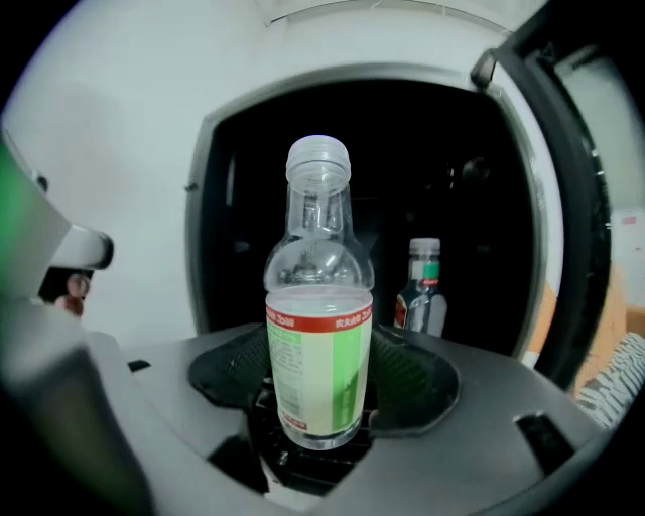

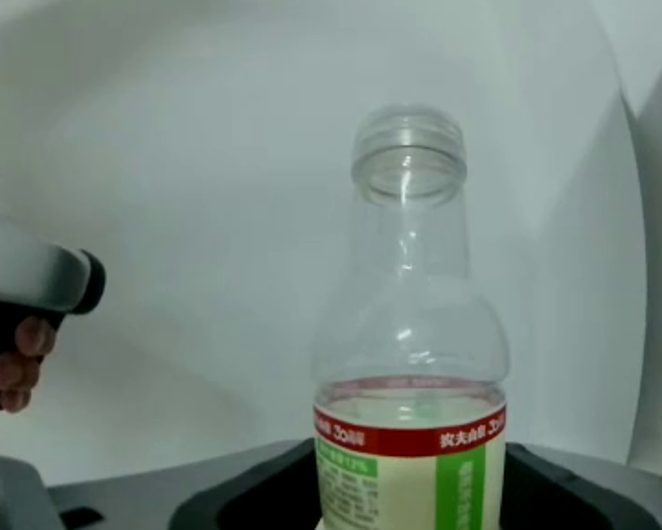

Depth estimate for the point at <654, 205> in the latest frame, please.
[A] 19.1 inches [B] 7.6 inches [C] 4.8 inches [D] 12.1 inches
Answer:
B
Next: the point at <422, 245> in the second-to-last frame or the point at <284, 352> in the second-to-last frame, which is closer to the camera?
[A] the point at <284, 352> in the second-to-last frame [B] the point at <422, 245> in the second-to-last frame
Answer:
A
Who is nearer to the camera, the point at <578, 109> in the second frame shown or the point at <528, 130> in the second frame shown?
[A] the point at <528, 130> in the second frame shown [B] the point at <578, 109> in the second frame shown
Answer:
B
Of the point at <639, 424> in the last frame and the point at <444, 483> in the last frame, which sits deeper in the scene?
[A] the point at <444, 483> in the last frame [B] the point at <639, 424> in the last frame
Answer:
B
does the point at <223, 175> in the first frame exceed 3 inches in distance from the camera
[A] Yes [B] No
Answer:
A
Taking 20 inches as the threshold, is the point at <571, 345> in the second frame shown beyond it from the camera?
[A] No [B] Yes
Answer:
A
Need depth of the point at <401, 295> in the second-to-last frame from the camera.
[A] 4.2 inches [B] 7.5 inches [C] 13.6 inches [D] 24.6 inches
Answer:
B
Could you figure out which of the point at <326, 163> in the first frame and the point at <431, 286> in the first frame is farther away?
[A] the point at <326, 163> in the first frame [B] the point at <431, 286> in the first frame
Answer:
B
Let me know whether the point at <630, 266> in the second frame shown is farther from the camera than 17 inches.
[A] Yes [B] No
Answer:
B
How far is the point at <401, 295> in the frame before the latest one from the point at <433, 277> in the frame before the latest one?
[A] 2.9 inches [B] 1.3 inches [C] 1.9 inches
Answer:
C
